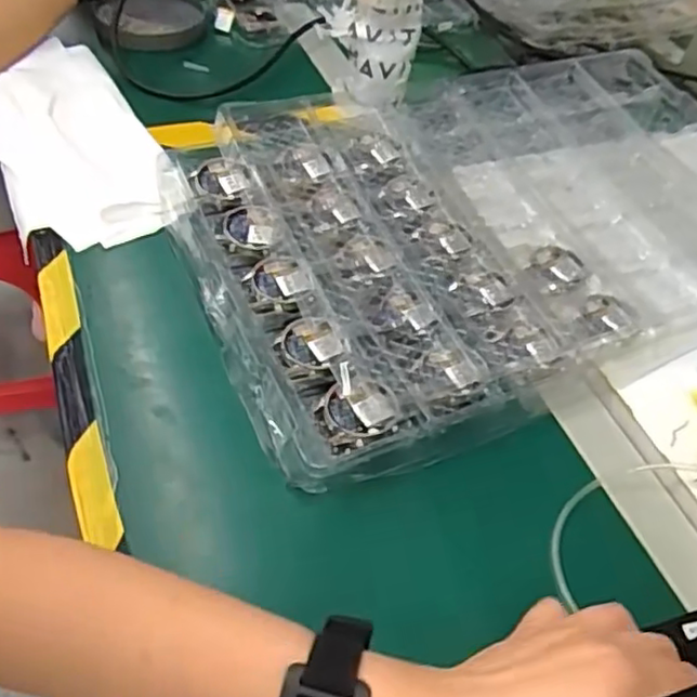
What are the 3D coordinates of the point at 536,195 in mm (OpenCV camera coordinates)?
(159, -130, 586)

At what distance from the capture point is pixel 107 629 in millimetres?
285

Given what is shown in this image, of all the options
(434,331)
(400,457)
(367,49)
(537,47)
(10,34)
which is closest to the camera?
(400,457)

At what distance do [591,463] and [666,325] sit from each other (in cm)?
13.3

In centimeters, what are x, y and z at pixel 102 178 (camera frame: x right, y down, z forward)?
(-20.2, -14.0, 56.9)

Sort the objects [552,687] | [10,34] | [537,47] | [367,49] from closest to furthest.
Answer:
[552,687] < [367,49] < [10,34] < [537,47]

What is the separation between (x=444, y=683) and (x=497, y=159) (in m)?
0.470

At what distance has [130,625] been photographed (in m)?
0.286

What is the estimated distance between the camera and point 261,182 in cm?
54.1

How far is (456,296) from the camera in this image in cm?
49.3

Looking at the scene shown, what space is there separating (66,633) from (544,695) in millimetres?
193

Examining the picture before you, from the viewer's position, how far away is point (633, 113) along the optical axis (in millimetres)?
657

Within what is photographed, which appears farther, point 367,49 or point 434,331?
point 367,49

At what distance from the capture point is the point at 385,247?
0.518m

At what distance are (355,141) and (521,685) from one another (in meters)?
0.444

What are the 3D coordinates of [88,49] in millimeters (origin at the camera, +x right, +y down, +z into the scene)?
(-259, -298, 688)

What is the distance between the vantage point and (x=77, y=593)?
28.9cm

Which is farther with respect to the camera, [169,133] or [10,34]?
[10,34]

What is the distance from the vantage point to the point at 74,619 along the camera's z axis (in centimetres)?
28.4

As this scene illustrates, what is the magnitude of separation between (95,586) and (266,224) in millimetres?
300

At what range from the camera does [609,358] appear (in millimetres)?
483

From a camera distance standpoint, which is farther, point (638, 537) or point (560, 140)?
point (560, 140)

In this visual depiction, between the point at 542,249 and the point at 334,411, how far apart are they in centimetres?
23.2
